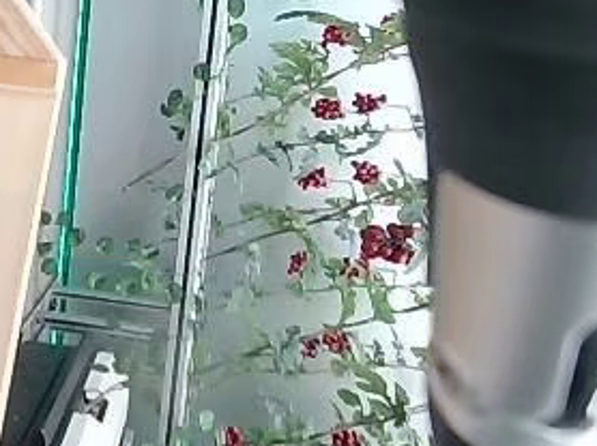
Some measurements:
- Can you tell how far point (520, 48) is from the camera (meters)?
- Looks like 0.063 meters.
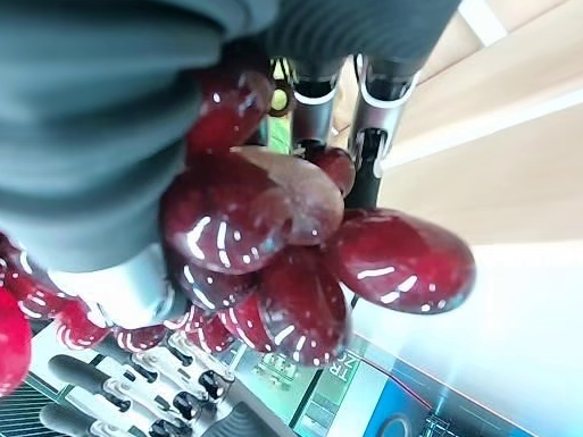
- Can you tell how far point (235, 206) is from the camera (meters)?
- Looks like 0.067 meters.
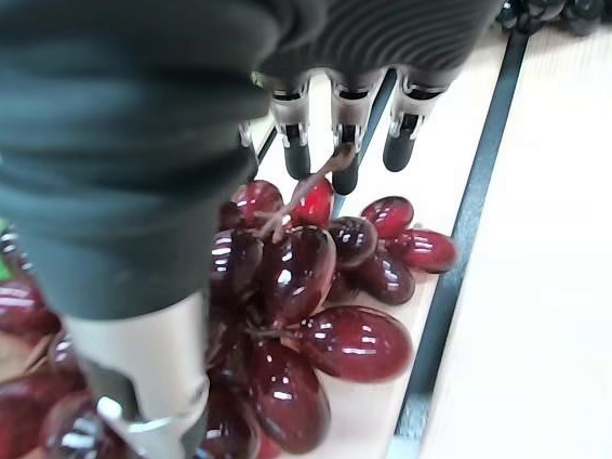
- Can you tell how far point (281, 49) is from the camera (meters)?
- Looks like 0.066 meters.
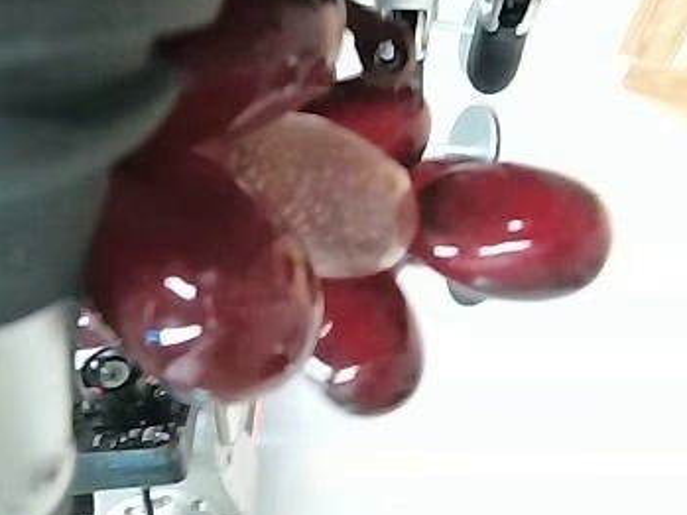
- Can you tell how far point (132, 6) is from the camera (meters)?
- Looks like 0.050 meters.
